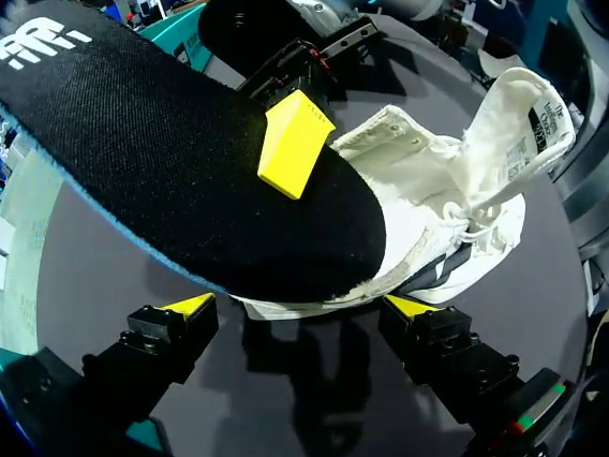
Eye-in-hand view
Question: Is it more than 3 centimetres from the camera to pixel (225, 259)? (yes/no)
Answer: Yes

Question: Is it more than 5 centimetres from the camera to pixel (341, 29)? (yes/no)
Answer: Yes

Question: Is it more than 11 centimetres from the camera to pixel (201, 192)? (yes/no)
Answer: No

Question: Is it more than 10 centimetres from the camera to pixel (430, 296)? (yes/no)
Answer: Yes

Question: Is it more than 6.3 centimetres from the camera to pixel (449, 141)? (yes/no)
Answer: Yes

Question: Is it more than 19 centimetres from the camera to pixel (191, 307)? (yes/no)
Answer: No

